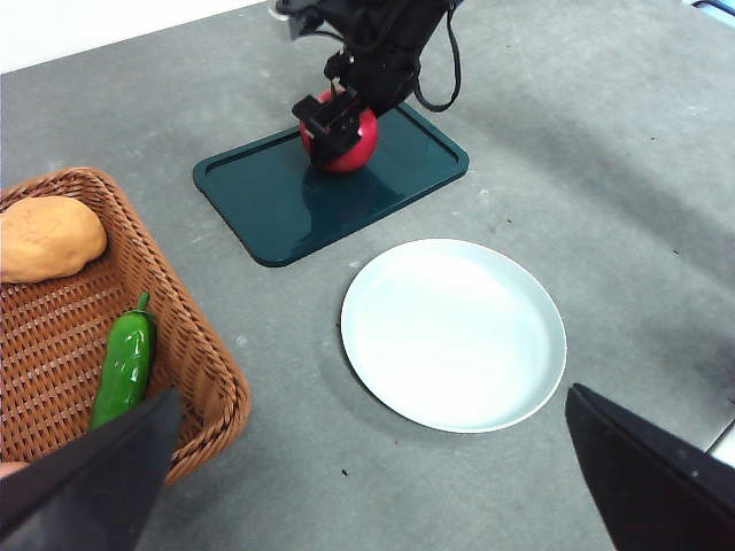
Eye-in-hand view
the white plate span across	0.186 m.
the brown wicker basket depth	0.416 m.
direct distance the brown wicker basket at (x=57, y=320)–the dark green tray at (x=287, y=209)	0.219 m.
